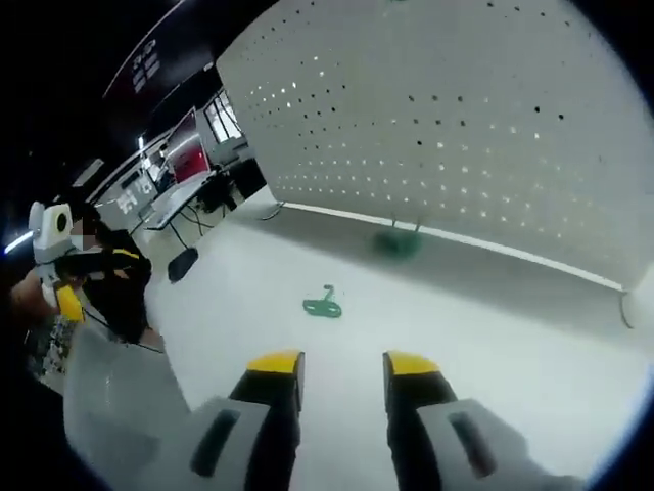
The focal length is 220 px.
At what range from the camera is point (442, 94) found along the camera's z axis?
5.76 inches

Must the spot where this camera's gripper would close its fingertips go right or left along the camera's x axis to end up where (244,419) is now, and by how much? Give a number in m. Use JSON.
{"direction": "left", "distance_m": 0.039}

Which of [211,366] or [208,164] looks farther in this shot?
[208,164]

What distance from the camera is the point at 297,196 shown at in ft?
1.351

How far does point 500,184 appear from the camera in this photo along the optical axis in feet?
0.560

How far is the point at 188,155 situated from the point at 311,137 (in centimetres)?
60.3

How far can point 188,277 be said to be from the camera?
0.380 meters

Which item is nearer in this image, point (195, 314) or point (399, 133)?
point (399, 133)

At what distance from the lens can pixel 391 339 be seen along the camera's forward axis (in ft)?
0.626

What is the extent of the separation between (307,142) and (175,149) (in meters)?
0.723

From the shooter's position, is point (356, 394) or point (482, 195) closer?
point (356, 394)

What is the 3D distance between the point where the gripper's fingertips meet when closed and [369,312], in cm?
9.5

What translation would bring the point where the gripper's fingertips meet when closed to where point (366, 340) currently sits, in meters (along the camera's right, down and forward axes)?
(0.014, 0.031, 0.070)

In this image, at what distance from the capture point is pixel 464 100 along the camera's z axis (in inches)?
5.42

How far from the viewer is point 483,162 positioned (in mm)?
168

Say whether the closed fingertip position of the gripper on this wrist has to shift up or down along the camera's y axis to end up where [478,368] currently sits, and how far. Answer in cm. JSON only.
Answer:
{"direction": "down", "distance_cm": 4.8}

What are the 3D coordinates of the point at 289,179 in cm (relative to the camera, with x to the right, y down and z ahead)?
(-9.5, -13.5, 38.6)

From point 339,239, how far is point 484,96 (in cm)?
26.9

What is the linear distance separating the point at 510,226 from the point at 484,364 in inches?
6.05

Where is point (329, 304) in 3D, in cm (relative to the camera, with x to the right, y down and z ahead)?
(-1.1, 5.5, 22.0)

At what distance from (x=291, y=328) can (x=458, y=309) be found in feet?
0.594

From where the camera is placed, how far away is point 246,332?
0.240 metres

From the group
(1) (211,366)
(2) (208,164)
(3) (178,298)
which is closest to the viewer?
(1) (211,366)

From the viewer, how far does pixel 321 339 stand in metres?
0.212

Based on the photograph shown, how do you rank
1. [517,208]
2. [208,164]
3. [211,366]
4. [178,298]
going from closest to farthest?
[517,208], [211,366], [178,298], [208,164]

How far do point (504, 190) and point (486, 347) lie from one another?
0.157 m

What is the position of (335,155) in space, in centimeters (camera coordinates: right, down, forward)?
(-0.6, -13.3, 28.4)
